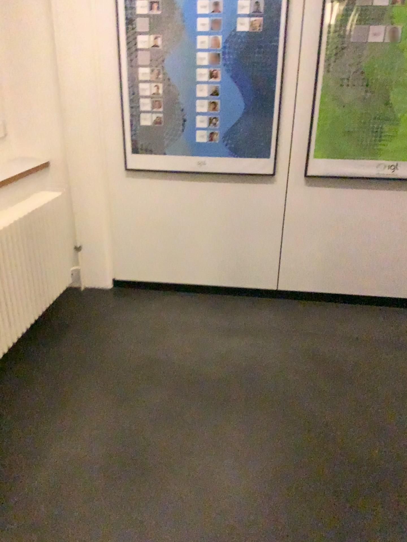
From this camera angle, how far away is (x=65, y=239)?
2834 mm

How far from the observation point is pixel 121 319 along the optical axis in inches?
108

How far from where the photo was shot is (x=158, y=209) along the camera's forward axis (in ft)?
9.57

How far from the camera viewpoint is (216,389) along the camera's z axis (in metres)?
2.15

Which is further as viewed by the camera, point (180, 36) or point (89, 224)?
point (89, 224)

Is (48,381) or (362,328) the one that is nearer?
(48,381)

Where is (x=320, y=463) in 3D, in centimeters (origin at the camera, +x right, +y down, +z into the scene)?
(46, 78, 176)

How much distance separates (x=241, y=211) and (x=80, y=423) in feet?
5.17

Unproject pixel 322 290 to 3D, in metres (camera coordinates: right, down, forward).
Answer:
(0.79, 0.17, 3.00)

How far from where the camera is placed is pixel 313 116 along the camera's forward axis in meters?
2.56

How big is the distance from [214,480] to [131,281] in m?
1.71

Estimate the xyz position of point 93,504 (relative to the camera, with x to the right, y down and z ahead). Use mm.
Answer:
(-383, 837, 1578)

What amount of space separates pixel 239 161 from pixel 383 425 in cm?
162

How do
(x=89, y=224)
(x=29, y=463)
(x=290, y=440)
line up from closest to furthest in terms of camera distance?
(x=29, y=463) → (x=290, y=440) → (x=89, y=224)

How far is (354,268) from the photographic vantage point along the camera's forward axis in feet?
9.53

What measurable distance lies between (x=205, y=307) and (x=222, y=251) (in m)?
0.38

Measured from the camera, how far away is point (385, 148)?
2.56 m

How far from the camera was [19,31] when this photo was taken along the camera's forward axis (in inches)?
99.7

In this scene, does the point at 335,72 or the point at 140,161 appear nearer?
the point at 335,72

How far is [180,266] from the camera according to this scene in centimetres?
306

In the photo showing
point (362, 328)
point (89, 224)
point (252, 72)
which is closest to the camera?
point (252, 72)

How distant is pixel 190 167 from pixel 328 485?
1864 mm

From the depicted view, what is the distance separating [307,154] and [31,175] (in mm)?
1628
